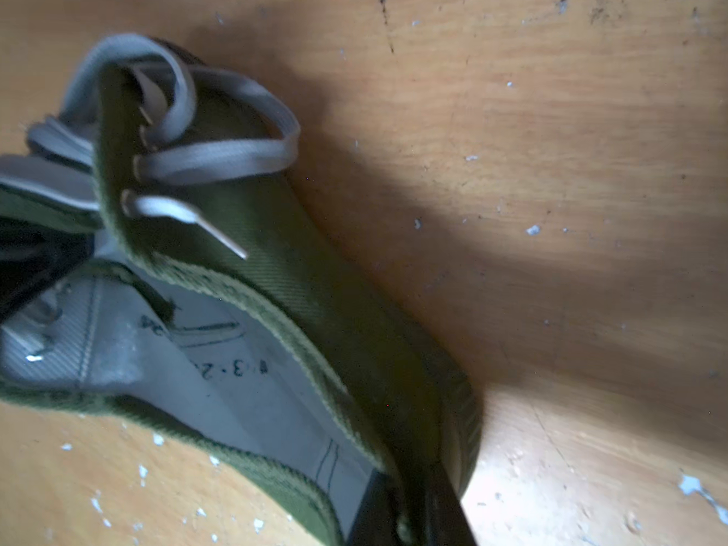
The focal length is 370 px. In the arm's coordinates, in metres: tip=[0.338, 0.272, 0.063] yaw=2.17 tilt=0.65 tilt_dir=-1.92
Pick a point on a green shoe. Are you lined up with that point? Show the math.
Green shoe: at (203, 255)
Where the gripper would land, going straight down: (401, 484)
Error right in the picture ≈ -0.065 m
Error up in the picture ≈ 0.057 m
Picture right, in the arm's axes = (cos(yaw), sin(yaw)) = (cos(2.17), sin(2.17)) = (-0.564, 0.826)
Picture up, in the arm's axes = (-sin(yaw), cos(yaw)) = (-0.826, -0.564)
Move = error right × picture right + error up × picture up = -0.065 × (-0.564, 0.826) + 0.057 × (-0.826, -0.564) = (-0.010, -0.086) m
New position = tip + move = (0.338, 0.272) + (-0.010, -0.086) = (0.328, 0.186) m
Distance to move = √((-0.010)² + (-0.086)²) = 0.087 m
Lined up (within 0.02 m)? 0.087 ≥ 0.02, so no
